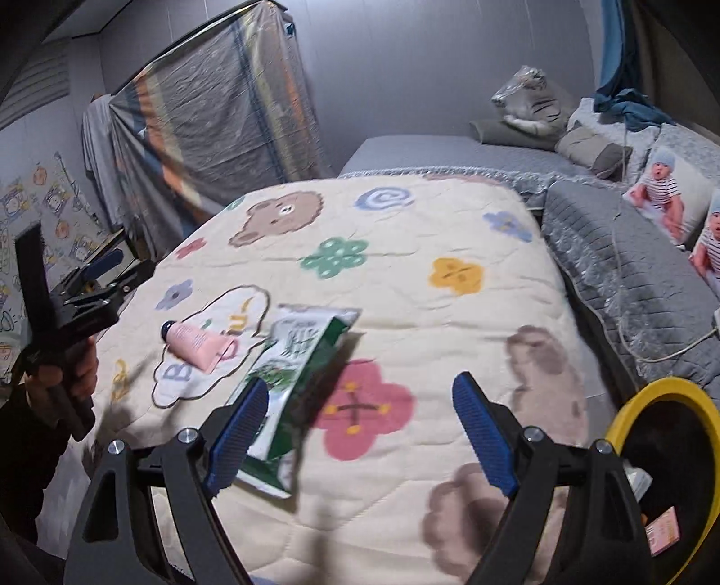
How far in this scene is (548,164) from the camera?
1027 mm

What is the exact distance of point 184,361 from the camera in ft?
0.884

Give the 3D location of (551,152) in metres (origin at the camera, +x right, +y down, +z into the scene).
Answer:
(1.231, -0.989, 1.251)

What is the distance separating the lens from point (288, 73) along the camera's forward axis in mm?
1088

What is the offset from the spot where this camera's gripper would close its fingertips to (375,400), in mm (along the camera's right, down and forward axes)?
(11, 34, 71)

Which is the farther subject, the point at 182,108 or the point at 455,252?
the point at 182,108

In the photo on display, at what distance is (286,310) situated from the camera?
26.6 cm

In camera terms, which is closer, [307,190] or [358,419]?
[358,419]

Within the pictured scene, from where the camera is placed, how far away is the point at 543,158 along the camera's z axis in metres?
1.143

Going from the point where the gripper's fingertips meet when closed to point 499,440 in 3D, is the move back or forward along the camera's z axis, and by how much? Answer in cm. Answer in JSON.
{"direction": "back", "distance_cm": 5.8}

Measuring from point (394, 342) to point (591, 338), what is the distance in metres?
1.002

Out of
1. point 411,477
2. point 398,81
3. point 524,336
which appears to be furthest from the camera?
point 398,81

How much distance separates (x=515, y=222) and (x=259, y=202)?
56.6 centimetres

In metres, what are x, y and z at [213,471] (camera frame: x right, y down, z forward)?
(-0.042, 0.047, 0.061)

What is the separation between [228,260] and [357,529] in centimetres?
42.9

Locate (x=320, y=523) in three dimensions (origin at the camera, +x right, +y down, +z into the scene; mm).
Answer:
(-25, 136, 133)

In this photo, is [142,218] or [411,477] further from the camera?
[142,218]

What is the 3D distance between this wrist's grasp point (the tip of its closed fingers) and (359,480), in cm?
8.0

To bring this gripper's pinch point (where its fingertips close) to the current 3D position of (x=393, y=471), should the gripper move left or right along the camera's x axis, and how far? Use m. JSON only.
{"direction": "right", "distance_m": 0.021}

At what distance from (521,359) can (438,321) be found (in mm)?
85

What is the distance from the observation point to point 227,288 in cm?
36.7

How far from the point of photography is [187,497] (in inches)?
1.77

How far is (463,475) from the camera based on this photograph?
14.3 centimetres

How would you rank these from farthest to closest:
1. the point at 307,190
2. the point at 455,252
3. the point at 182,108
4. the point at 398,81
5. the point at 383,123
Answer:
1. the point at 383,123
2. the point at 398,81
3. the point at 182,108
4. the point at 307,190
5. the point at 455,252

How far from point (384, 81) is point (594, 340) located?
1.953 metres

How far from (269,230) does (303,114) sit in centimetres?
127.3

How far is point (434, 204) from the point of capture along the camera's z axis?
430 mm
